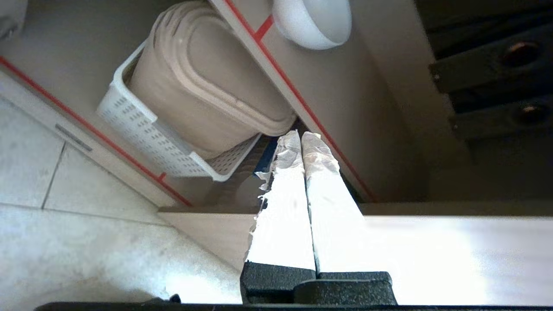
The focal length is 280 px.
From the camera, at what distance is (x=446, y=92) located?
22.17 inches

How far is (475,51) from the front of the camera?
48.7 centimetres

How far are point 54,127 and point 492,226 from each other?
0.664 meters

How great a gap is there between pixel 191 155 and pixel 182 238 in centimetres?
35.0

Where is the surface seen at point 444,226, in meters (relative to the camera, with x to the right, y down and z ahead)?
(0.151, 0.061, 0.250)

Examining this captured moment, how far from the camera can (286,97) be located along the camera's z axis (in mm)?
377

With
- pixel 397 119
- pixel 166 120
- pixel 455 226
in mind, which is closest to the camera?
pixel 455 226

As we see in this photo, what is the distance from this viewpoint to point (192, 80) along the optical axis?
0.381m

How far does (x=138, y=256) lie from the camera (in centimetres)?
67.0

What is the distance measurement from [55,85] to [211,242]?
0.453m

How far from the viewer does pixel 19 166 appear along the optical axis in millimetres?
539

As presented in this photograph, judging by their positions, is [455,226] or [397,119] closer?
[455,226]

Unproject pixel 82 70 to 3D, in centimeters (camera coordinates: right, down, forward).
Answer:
(-38.9, -17.7, 56.0)

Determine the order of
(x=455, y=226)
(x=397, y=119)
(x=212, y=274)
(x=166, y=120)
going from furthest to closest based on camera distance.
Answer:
(x=212, y=274)
(x=397, y=119)
(x=166, y=120)
(x=455, y=226)

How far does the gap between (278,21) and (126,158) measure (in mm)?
440

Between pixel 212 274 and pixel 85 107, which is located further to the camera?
pixel 212 274

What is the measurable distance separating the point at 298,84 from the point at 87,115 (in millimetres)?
444

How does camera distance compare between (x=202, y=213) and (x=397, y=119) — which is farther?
(x=397, y=119)

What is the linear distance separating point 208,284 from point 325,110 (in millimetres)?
627

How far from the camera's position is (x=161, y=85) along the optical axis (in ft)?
1.381

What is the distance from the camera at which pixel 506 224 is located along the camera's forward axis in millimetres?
215

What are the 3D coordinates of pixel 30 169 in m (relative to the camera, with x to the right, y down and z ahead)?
(-0.484, 0.022, 0.550)

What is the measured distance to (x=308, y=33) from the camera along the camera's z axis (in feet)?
1.072
